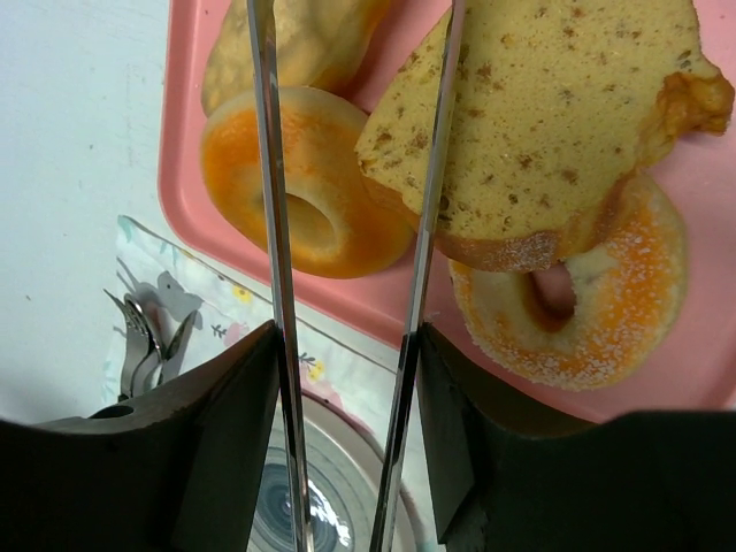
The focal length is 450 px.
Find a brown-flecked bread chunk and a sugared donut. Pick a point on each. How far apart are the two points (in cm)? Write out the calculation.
Brown-flecked bread chunk: at (552, 115), depth ≈ 12.5 cm
Sugared donut: at (644, 276), depth ≈ 14.4 cm
Difference across the image ≈ 5.8 cm
Depth difference = 14.4 − 12.5 = 1.9 cm
Distance = √(difference across the image² + depth difference²) = √(5.8² + 1.9²) = 6.1 cm
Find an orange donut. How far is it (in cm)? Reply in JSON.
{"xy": [347, 152], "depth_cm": 16.5}
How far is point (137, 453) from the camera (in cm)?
5.4
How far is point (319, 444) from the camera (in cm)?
26.8
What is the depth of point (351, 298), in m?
0.239
